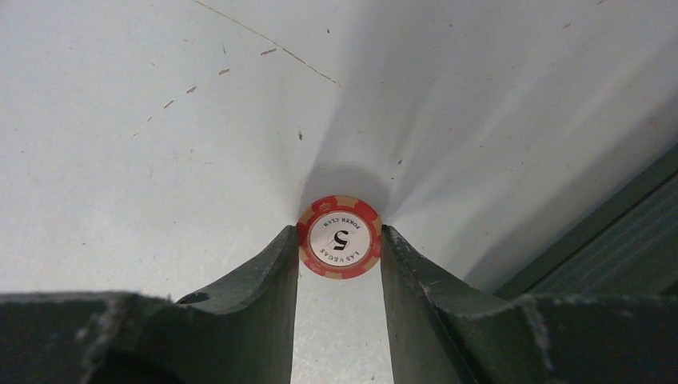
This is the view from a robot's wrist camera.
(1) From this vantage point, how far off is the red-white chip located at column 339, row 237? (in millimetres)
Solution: roughly 152 millimetres
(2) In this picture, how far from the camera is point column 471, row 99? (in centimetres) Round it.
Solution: roughly 14 centimetres
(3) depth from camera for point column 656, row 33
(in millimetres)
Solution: roughly 133 millimetres
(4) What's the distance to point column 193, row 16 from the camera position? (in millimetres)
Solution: roughly 127 millimetres
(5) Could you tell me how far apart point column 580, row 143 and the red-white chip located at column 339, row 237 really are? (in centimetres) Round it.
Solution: roughly 11 centimetres
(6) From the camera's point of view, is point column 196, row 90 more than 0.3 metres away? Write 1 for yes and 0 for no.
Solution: 0
